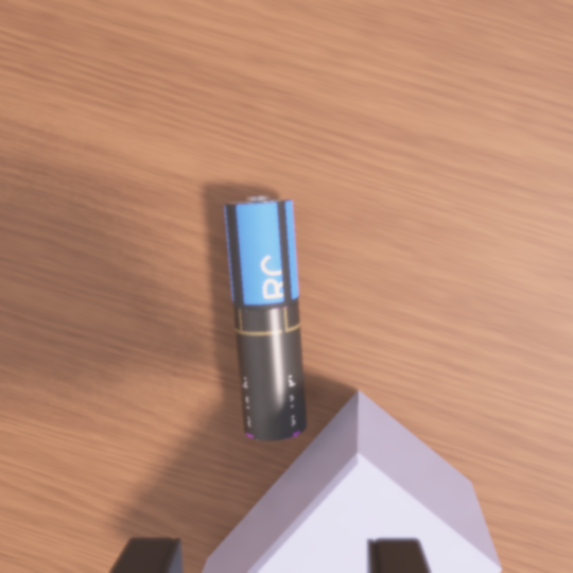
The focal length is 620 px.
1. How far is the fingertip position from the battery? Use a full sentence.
The battery lies roughly 6.6 cm from the fingertips.
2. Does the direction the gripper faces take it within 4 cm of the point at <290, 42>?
no
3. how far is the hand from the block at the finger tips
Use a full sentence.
From the fingertips, the distance to the block comes to 3.4 cm.
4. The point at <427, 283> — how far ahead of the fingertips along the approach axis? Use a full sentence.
The forward offset of the point at <427, 283> from the gripper's fingertips along the gripper's pointing direction is 7.5 cm.
